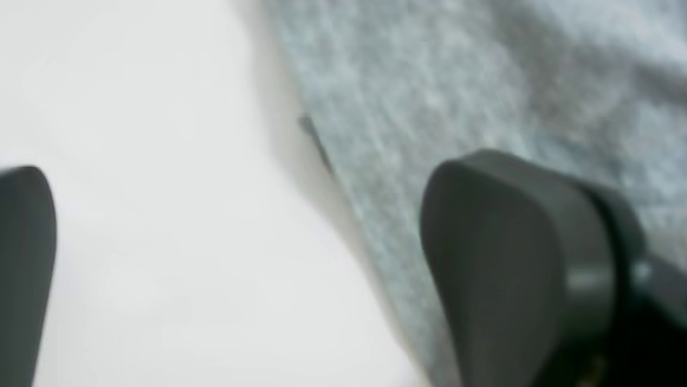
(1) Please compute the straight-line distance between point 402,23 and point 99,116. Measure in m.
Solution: Just about 0.120 m.
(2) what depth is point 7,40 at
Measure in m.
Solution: Depth: 0.258 m.
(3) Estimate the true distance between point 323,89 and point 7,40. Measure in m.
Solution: approx 0.141 m
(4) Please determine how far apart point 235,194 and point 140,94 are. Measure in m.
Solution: About 0.056 m apart.
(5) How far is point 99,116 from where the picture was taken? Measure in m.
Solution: It's about 0.246 m away.
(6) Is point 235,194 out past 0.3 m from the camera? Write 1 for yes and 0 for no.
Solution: 0
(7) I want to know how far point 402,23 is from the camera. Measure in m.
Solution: Somewhere near 0.216 m.
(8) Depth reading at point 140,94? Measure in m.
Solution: I'd estimate 0.243 m.
